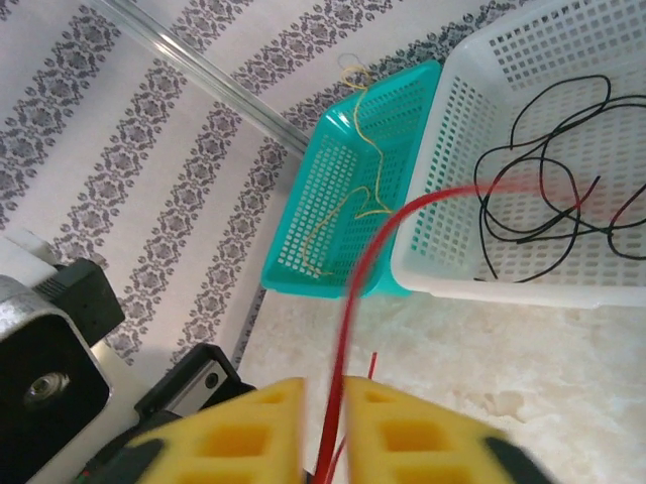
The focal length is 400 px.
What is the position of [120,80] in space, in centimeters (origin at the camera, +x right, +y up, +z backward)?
(-37.0, 30.4, -71.8)

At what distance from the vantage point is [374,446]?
0.205 feet

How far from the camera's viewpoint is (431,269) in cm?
44.9

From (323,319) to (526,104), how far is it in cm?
42.5

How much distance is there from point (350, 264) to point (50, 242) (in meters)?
0.495

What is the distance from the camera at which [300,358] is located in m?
0.647

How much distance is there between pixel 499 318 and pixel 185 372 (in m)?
0.375

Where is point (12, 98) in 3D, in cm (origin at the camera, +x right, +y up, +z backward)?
(-48.9, 23.3, -61.9)

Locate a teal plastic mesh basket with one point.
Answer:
(338, 171)

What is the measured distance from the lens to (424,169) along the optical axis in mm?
469

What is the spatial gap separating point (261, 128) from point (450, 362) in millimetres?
665

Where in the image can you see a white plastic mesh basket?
[485,287]

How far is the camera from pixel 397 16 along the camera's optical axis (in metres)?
0.572

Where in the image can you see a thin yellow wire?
(365, 212)

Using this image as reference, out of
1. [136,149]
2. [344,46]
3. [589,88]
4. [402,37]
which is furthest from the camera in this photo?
[136,149]

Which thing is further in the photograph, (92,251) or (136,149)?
(136,149)

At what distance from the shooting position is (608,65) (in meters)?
0.447

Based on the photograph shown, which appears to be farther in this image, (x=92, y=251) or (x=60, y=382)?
(x=92, y=251)

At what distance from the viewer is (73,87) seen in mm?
671

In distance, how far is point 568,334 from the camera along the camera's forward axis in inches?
14.77
